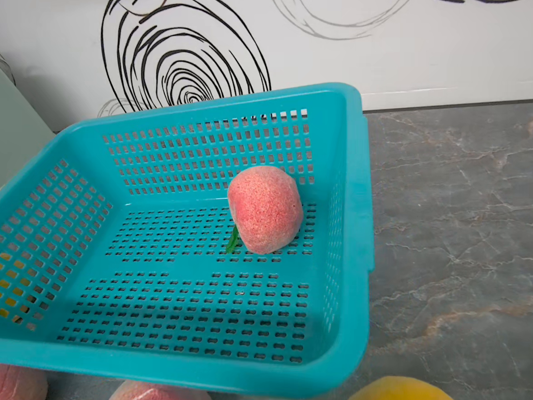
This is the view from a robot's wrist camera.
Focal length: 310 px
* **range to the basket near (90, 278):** 350 millimeters.
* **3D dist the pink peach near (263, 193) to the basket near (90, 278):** 231 millimeters.
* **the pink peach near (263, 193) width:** 63 millimeters.
